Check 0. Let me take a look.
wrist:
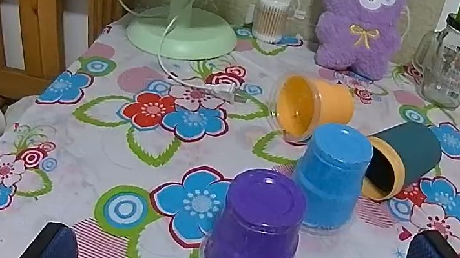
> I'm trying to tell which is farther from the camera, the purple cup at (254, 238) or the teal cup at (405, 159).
the teal cup
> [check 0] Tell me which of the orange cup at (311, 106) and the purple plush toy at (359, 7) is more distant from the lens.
the purple plush toy
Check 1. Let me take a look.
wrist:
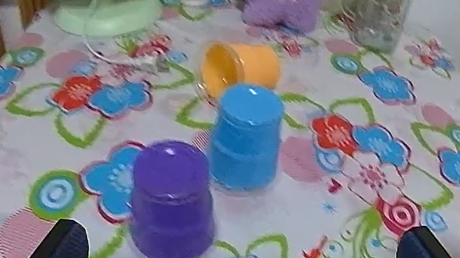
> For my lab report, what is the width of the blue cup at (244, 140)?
0.059 m
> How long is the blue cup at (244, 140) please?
0.094 m
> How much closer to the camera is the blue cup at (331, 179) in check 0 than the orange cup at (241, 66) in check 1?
0.104 m
